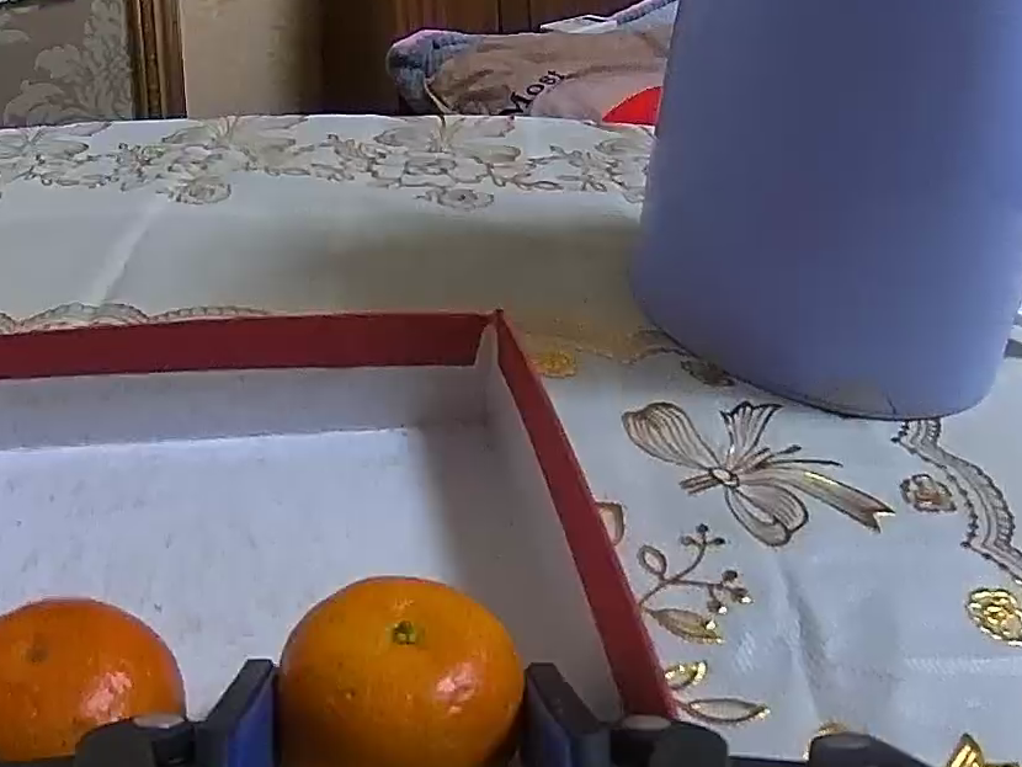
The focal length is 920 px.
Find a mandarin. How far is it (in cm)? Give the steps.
Pixel: (402, 694)
Edge pixels: (278, 698), (522, 698)
Apparent span = 522 - 278 = 244 px
Actual span ≈ 3.6 cm
Distance = focal length * actual span / apparent span = 920 * 3.6 / 244 = 13.6 cm
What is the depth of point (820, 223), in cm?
25.3
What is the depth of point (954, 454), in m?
0.254
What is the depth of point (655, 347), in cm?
30.0
